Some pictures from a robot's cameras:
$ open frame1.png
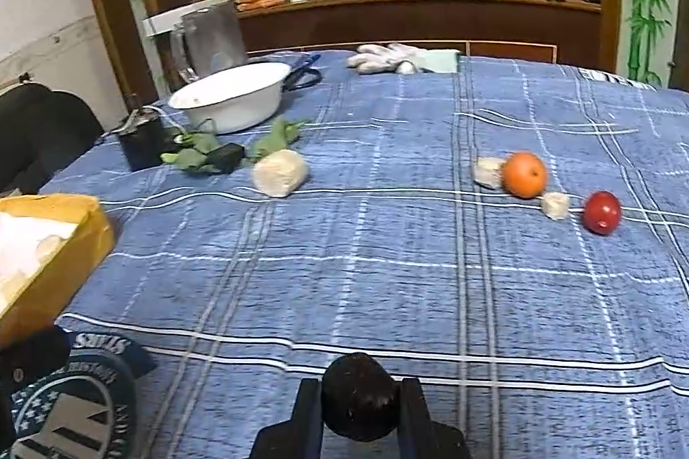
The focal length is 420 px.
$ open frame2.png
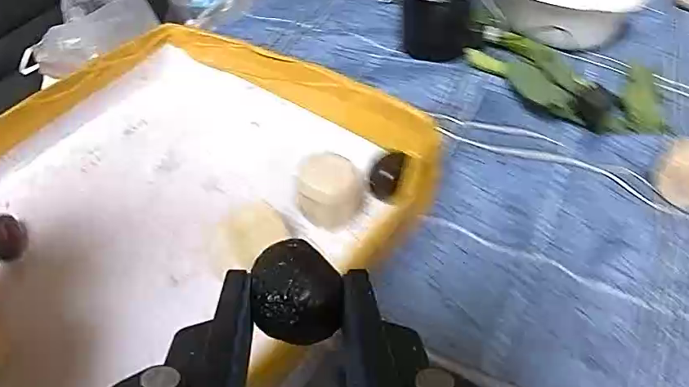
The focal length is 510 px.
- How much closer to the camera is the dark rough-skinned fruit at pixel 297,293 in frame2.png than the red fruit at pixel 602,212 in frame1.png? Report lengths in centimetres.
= 14.3
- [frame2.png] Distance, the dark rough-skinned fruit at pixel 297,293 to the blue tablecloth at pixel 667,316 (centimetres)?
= 19.8
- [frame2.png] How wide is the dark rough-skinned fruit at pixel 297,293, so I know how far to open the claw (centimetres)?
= 2.1
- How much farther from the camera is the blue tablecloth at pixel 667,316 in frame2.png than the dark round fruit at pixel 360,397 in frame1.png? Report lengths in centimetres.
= 7.2
